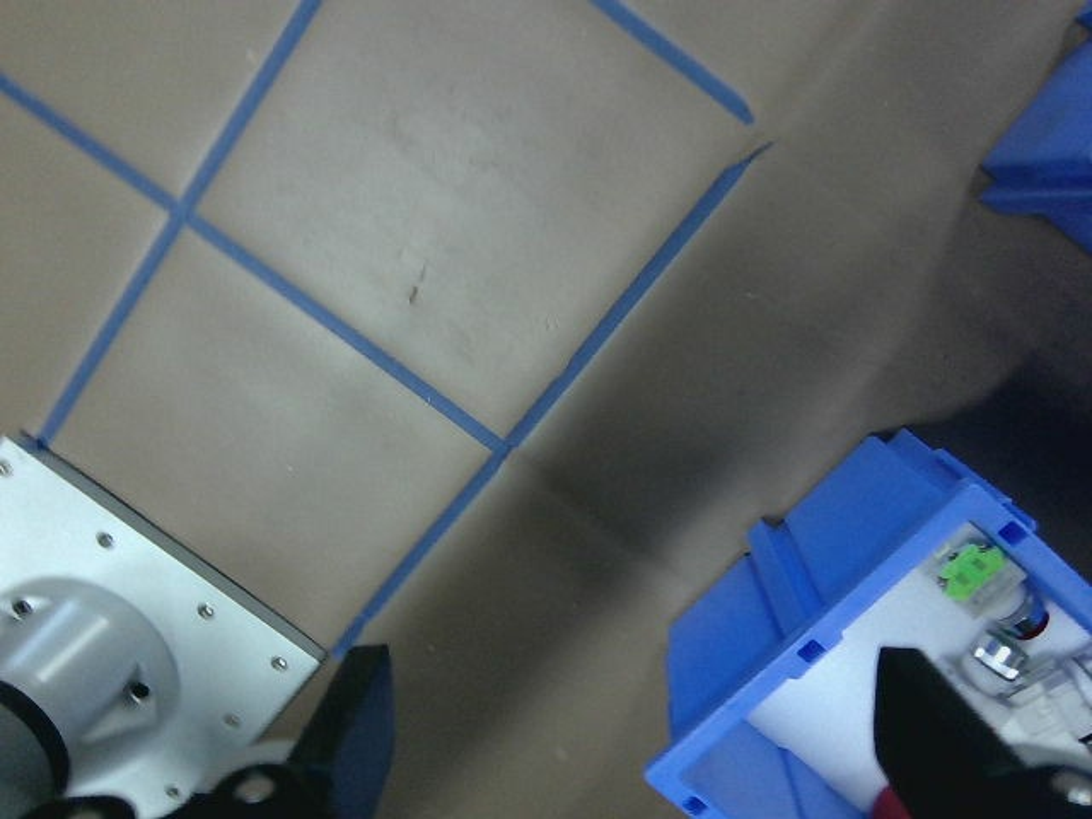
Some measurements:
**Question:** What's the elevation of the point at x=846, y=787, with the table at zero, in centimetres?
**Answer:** roughly 2.5 centimetres

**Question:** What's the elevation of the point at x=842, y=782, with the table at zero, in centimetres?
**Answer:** roughly 2.5 centimetres

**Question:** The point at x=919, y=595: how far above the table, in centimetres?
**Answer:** roughly 2.6 centimetres

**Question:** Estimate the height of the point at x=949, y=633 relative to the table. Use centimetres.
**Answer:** roughly 2.7 centimetres

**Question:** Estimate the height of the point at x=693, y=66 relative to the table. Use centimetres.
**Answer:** roughly 0.0 centimetres

